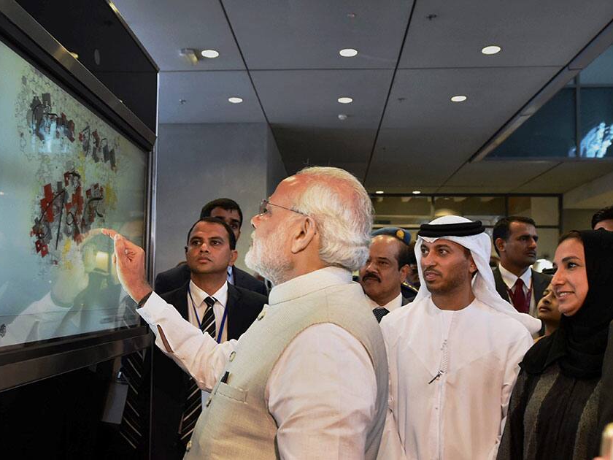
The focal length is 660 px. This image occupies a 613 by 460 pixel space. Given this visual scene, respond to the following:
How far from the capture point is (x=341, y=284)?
5.61 ft

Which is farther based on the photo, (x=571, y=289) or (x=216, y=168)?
(x=216, y=168)

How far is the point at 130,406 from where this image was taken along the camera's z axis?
2.41 meters

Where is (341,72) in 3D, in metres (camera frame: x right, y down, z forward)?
(0.35, -1.54, 6.50)

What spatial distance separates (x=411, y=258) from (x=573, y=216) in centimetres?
1060

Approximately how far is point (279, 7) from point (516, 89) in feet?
10.5

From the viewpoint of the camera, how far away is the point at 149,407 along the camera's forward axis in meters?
2.65

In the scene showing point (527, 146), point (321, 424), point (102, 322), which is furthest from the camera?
point (527, 146)

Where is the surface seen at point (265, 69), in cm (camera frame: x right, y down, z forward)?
(-40, -155, 641)

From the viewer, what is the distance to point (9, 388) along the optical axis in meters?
1.47

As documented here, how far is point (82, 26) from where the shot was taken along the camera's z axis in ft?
6.35

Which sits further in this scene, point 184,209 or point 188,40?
point 184,209

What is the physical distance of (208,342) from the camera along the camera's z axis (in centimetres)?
240

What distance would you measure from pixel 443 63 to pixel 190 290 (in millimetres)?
4074

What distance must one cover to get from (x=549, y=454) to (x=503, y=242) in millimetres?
3185

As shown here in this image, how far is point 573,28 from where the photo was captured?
18.1ft

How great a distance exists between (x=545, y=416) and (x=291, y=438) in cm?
121

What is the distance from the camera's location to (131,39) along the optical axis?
2.44 meters

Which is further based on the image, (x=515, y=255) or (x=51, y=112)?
(x=515, y=255)

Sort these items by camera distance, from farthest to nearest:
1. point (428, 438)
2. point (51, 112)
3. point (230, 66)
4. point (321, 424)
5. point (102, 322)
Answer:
point (230, 66), point (428, 438), point (102, 322), point (51, 112), point (321, 424)

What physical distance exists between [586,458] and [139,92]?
2003 mm

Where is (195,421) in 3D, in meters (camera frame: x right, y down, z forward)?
(-0.47, 0.82, 2.83)

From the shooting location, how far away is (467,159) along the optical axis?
11.0m
